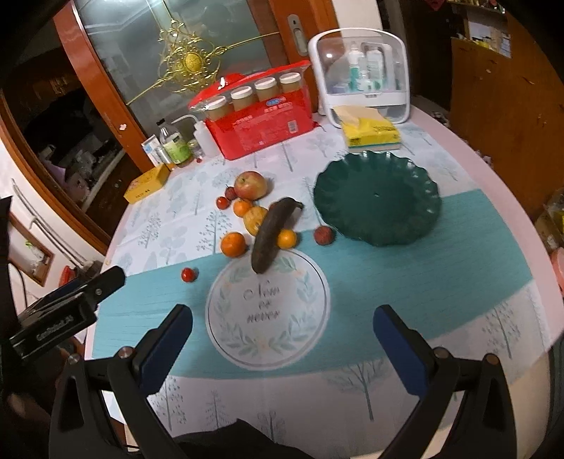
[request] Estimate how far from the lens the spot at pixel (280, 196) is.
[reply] around 445 millimetres
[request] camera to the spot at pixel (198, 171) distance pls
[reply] around 622 millimetres
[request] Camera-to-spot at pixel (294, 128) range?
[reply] around 555 millimetres
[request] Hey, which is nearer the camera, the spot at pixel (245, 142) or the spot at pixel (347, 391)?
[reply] the spot at pixel (347, 391)
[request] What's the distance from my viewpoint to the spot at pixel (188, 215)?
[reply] around 503 millimetres
